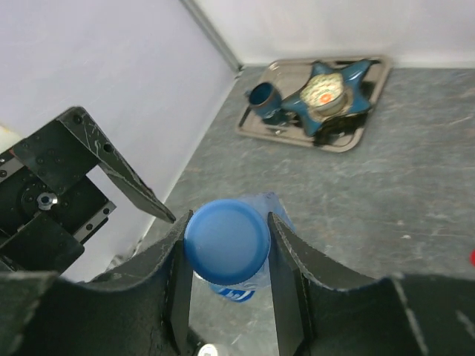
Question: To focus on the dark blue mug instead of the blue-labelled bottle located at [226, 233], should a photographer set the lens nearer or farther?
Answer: farther

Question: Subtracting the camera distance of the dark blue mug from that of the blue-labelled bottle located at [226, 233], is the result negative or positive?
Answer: negative

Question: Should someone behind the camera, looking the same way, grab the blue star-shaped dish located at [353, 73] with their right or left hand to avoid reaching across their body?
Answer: right

